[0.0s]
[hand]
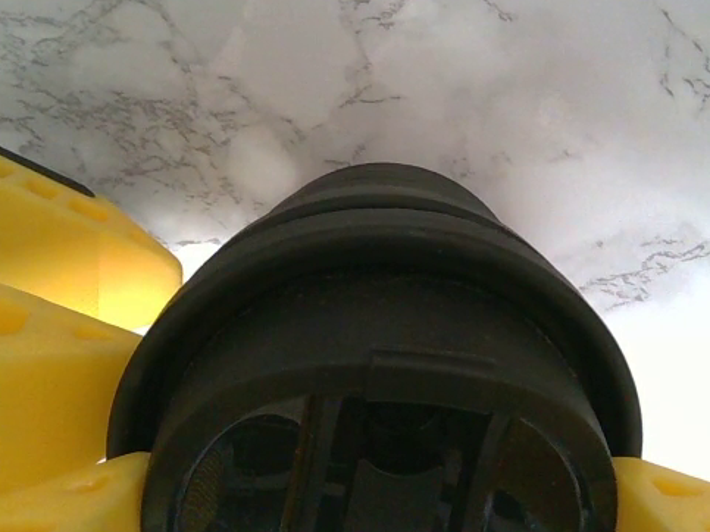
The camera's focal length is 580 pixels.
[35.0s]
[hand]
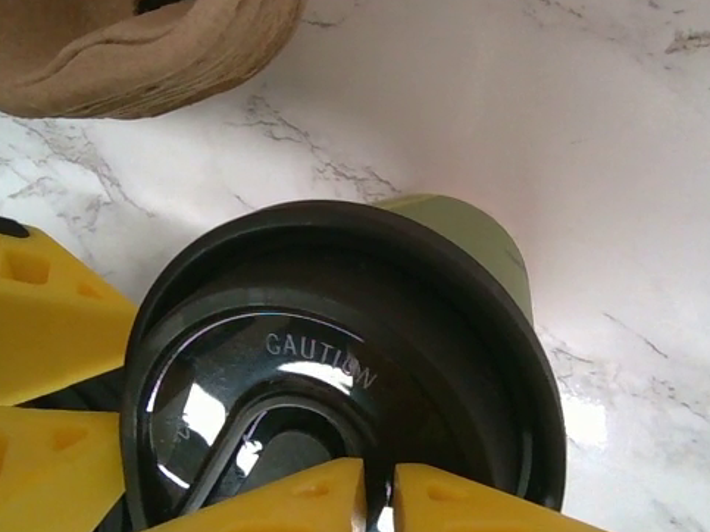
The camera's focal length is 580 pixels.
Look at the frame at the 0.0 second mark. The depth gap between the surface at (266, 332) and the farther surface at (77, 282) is 65 mm.
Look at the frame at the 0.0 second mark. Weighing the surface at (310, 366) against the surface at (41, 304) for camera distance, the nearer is the surface at (310, 366).
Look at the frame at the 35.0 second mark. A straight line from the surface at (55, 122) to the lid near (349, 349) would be 218 mm long.
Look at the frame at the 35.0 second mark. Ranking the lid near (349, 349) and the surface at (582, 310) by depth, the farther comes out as the surface at (582, 310).
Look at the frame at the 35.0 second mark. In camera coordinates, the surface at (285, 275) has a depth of 94 mm.
